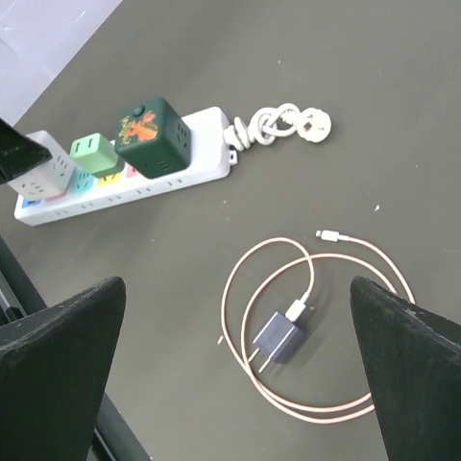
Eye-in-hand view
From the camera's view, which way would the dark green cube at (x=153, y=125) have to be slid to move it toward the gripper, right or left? right
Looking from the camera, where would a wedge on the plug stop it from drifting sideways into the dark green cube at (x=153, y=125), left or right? left
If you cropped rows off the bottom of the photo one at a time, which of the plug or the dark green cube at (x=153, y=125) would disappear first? the plug
